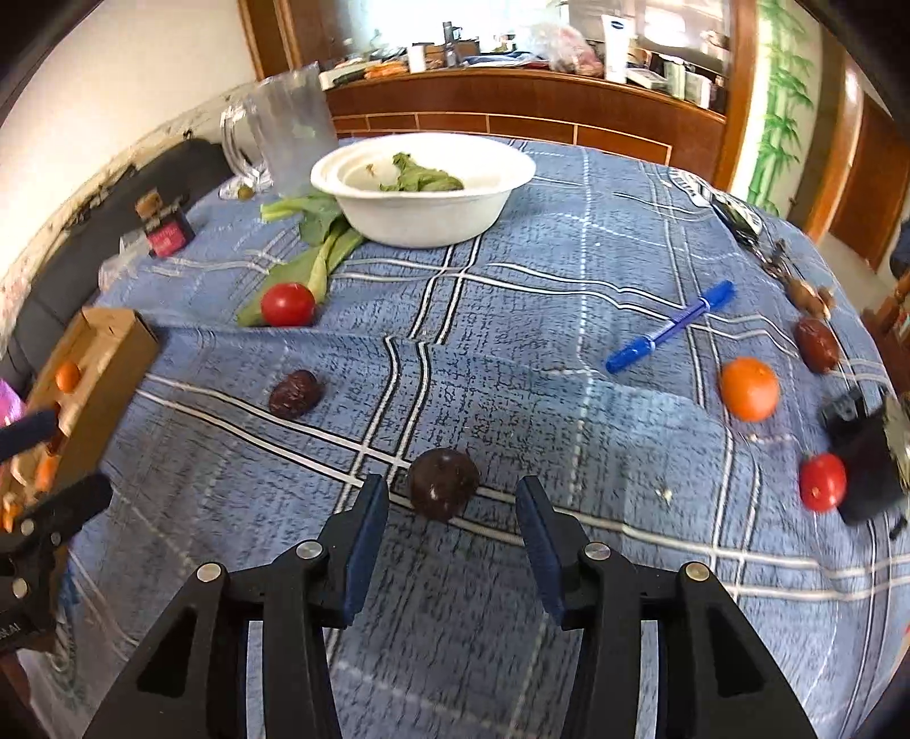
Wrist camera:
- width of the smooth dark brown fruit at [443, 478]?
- Roughly 24 mm.
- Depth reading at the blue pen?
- Roughly 169 mm.
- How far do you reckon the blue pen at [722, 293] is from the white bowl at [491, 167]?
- Roughly 185 mm.
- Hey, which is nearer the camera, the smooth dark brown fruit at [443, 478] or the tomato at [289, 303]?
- The smooth dark brown fruit.
